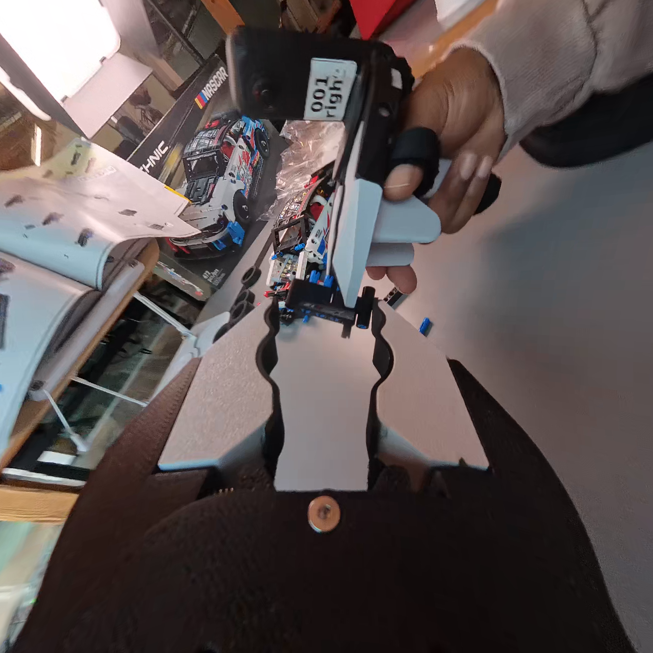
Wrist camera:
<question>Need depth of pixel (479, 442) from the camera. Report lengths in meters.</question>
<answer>0.07 meters</answer>
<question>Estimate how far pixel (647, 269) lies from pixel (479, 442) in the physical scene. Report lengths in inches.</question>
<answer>7 inches</answer>
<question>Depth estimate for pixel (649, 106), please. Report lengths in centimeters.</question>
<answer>18 centimeters</answer>
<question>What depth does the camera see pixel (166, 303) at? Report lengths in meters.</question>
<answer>3.07 meters</answer>
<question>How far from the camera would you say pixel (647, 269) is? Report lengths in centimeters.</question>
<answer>15 centimeters</answer>
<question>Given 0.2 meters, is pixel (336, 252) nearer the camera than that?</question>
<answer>yes</answer>
